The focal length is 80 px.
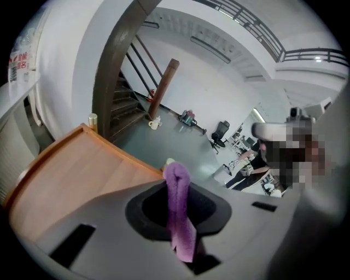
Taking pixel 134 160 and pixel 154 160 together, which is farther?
pixel 154 160

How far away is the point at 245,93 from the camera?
7.223 feet

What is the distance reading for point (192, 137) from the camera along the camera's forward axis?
2.140 meters

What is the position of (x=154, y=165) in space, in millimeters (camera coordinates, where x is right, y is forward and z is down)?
(-270, 957, 312)

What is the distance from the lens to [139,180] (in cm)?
15.6

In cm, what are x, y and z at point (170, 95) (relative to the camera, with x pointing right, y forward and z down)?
(-17.5, 250.1, -145.1)

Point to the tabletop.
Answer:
[82,167]

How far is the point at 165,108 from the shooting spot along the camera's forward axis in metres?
2.711

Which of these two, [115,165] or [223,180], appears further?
[223,180]

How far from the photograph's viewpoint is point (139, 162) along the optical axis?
0.584 feet

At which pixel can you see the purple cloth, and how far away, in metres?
[178, 202], 0.080 metres

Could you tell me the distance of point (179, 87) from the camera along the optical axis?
7.744ft

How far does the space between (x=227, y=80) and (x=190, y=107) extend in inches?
62.15

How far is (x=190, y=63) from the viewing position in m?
1.944

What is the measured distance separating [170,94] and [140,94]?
105.8cm

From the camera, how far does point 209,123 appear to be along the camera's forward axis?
9.551 feet

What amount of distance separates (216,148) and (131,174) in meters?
3.162

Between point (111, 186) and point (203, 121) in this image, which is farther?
point (203, 121)

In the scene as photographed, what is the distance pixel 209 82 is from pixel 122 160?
2.990 metres
